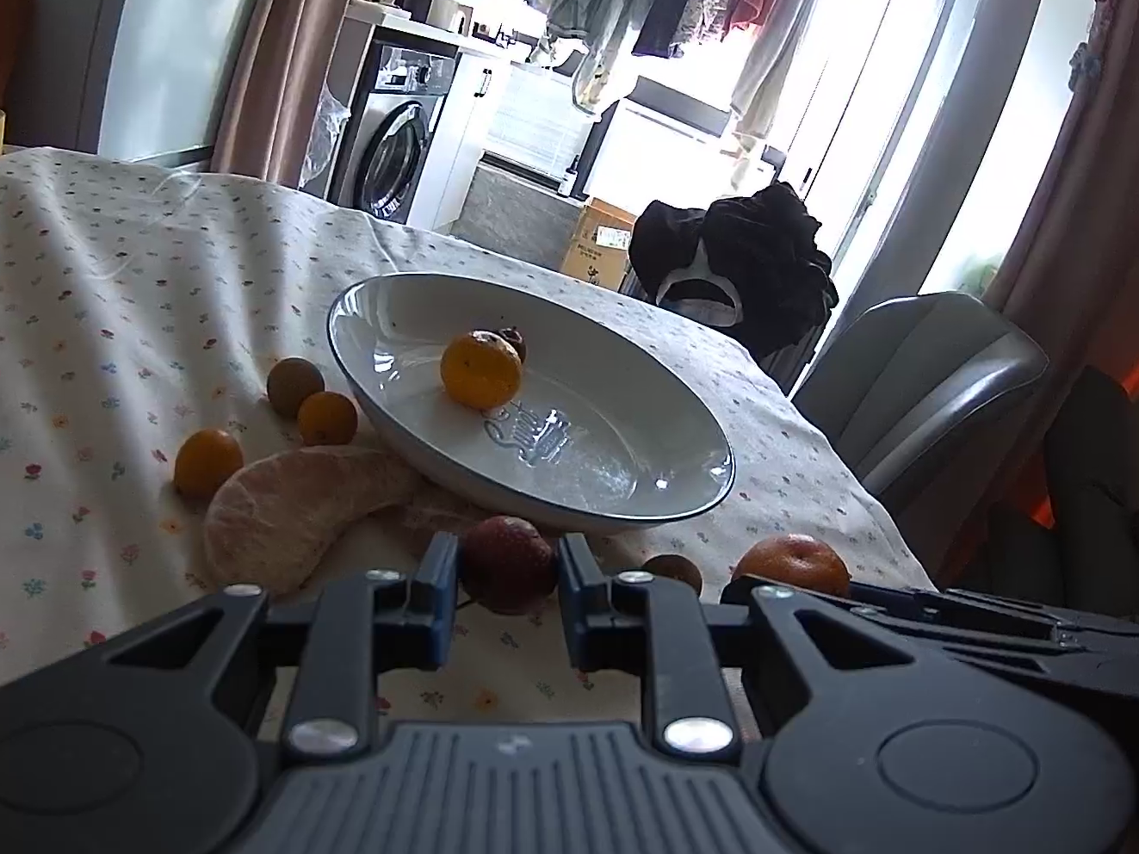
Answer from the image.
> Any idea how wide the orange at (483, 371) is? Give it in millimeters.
40 millimeters
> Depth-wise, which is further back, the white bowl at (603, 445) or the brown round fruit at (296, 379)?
The white bowl
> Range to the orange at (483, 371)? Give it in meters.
0.309 meters
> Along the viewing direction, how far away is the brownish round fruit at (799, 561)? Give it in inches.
7.3 inches
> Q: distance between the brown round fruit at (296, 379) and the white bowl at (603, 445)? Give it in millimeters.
160 millimeters
